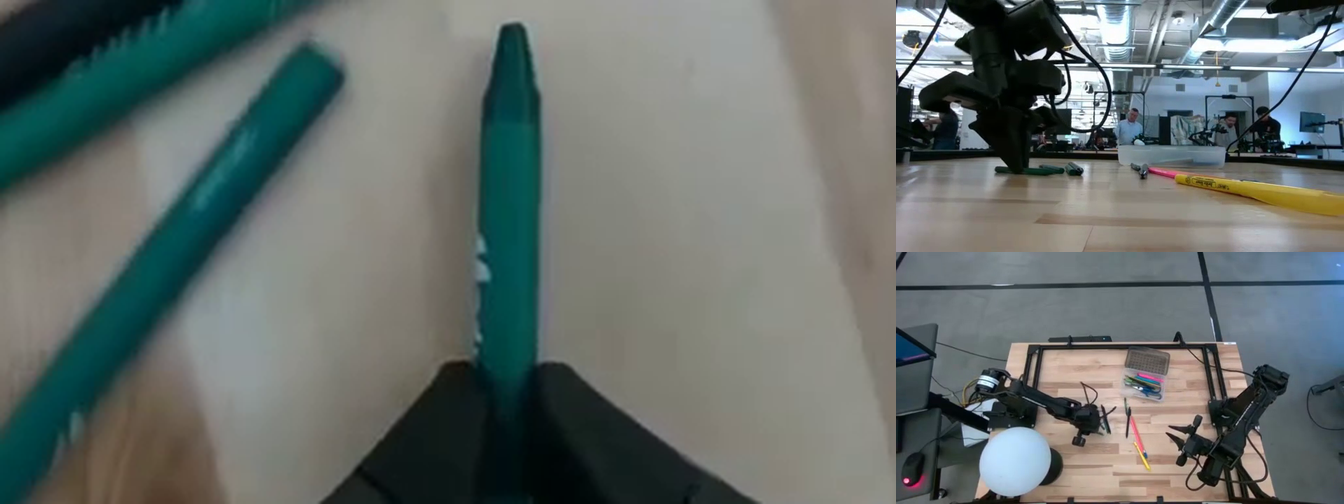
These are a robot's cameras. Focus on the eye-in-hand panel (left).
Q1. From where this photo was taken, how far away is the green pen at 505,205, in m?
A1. 0.097 m

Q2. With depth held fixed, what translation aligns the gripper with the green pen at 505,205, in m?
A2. 0.002 m to the left, 0.029 m up

